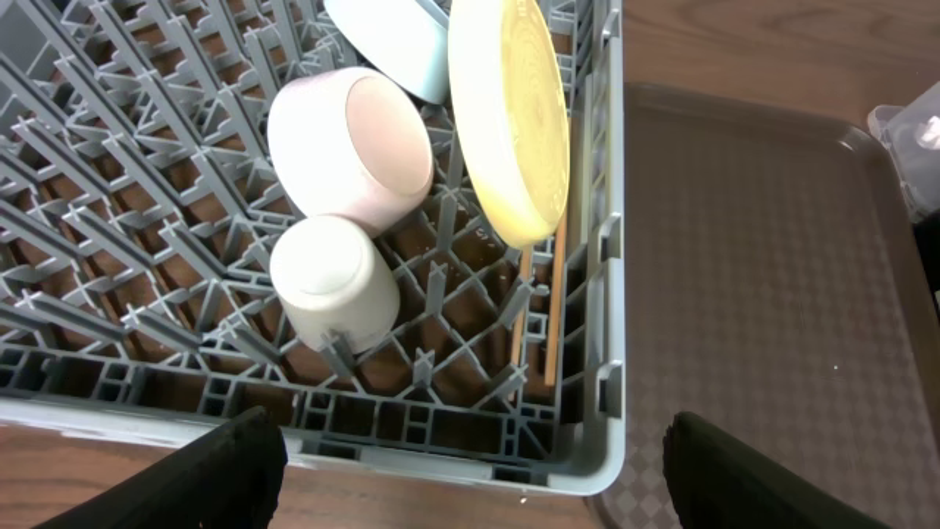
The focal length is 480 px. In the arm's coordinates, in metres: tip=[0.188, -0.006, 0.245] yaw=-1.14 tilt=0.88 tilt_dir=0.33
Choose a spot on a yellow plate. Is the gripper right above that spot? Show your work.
Yellow plate: at (507, 94)
Where the gripper would land: (432, 457)
Gap right in the image ≈ 0.030 m
Gap up in the image ≈ 0.182 m
Image right, in the arm's axes = (cos(yaw), sin(yaw)) = (cos(-1.14), sin(-1.14)) = (0.418, -0.909)
Image up, in the arm's axes = (-sin(yaw), cos(yaw)) = (0.909, 0.418)
Move = gap right * image right + gap up * image up = 0.030 * (0.418, -0.909) + 0.182 * (0.909, 0.418) = (0.178, 0.049) m
Goal = tip + move = (0.188, -0.006) + (0.178, 0.049) = (0.366, 0.043) m
Length of the move = sqrt(0.178^2 + 0.049^2) = 0.185 m
Lined up (within 0.02 m)? 0.185 >= 0.02, so no
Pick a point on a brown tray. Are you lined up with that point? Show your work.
Brown tray: at (785, 332)
Where the gripper would land: (432, 457)
Gap right in the image ≈ 0.293 m
Gap up in the image ≈ 0.103 m
Image right, in the arm's axes = (cos(yaw), sin(yaw)) = (cos(-1.14), sin(-1.14)) = (0.418, -0.909)
Image up, in the arm's axes = (-sin(yaw), cos(yaw)) = (0.909, 0.418)
Move = gap right * image right + gap up * image up = 0.293 * (0.418, -0.909) + 0.103 * (0.909, 0.418) = (0.216, -0.223) m
Goal = tip + move = (0.188, -0.006) + (0.216, -0.223) = (0.404, -0.229) m
Length of the move = sqrt(0.216^2 + (-0.223)^2) = 0.310 m
Lined up (within 0.02 m)? 0.310 >= 0.02, so no
